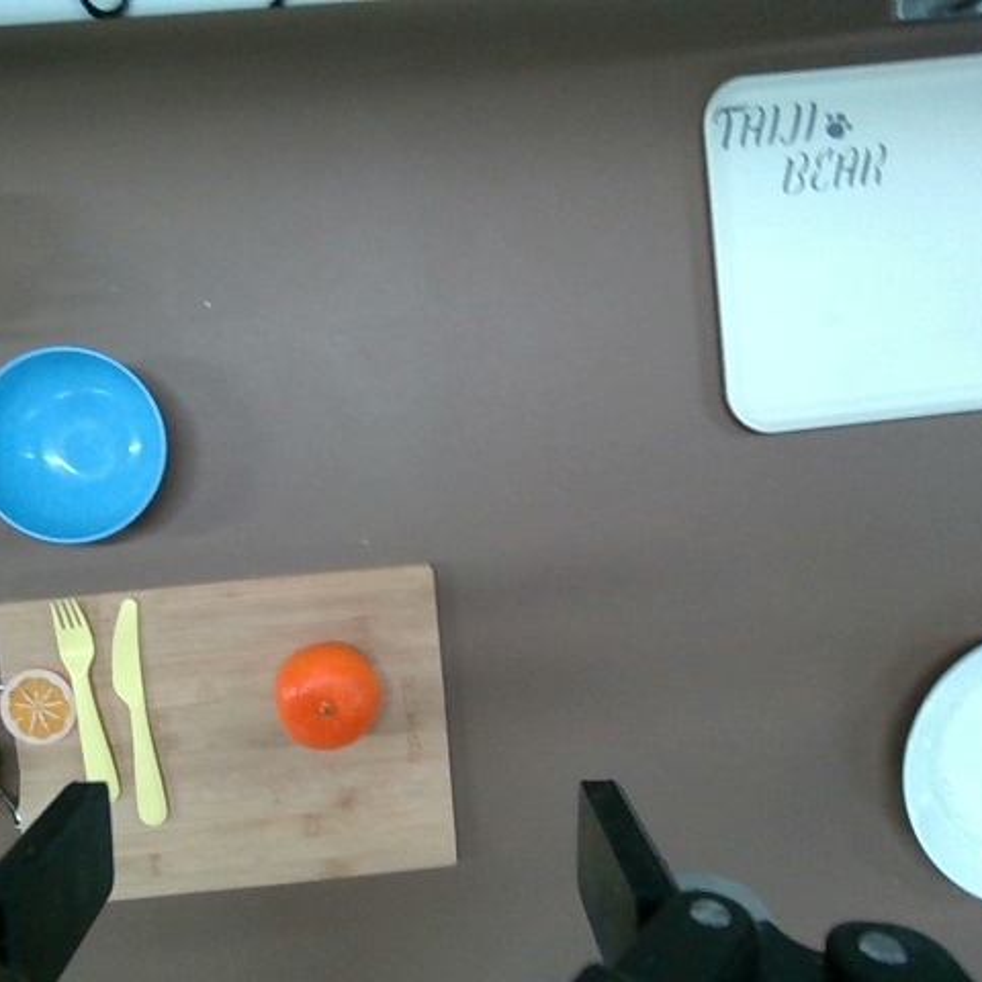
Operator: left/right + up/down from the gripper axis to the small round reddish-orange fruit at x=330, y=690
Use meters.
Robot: It's 0.036 meters to the left and 0.102 meters down in the gripper's frame.
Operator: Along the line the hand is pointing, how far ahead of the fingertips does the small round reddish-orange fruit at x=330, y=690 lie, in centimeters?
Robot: About 37.2 centimeters.
